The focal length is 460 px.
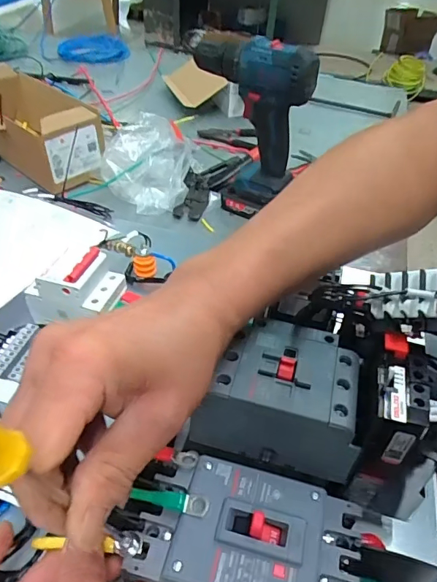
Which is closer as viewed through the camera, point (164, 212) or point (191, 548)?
point (191, 548)

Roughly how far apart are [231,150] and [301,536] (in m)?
0.657

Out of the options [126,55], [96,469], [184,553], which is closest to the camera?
[96,469]

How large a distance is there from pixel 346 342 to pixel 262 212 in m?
0.115

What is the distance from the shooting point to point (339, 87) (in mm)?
1031

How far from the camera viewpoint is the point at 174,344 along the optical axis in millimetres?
228

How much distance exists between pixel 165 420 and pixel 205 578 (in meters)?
0.102

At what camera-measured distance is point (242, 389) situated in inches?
11.09

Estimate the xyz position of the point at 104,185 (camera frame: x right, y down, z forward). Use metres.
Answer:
(-0.165, -0.152, 0.670)

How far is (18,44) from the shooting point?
3.734 ft

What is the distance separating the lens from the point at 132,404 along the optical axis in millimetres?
214

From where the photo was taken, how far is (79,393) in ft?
0.637

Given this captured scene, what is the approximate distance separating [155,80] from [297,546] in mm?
991

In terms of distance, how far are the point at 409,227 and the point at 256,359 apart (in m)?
0.156

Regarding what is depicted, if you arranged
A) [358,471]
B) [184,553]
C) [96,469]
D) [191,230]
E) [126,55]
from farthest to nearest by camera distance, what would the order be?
[126,55] → [191,230] → [358,471] → [184,553] → [96,469]

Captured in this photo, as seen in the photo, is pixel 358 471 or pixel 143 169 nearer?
pixel 358 471

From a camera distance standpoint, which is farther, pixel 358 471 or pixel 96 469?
pixel 358 471

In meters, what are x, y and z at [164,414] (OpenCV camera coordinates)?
(-0.025, 0.057, 0.213)

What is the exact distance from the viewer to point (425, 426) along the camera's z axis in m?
0.252

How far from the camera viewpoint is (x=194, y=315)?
243 mm

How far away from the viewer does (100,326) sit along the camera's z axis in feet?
0.703

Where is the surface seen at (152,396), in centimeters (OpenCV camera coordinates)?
(-3.1, 4.9, 21.3)

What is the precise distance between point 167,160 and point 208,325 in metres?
0.516
